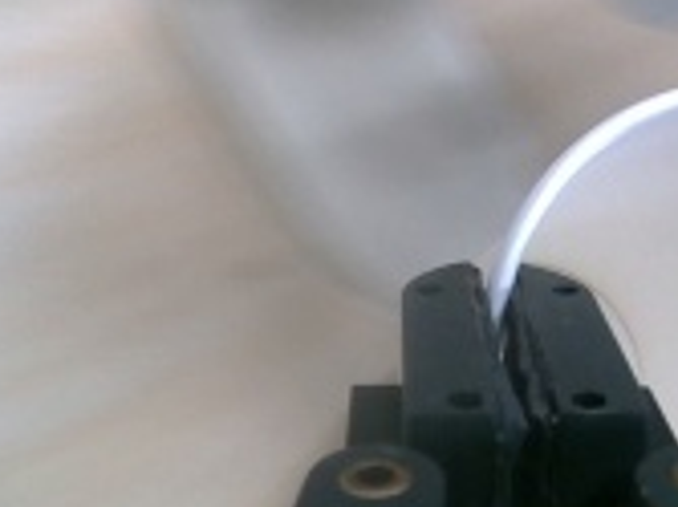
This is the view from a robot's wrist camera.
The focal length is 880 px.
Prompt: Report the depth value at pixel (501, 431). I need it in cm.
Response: 8.3

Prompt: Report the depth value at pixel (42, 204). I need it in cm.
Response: 20.5

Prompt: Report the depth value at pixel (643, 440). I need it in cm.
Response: 7.8

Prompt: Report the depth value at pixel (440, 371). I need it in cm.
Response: 9.0

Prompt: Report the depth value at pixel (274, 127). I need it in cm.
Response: 24.9

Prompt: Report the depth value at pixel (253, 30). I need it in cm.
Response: 25.7

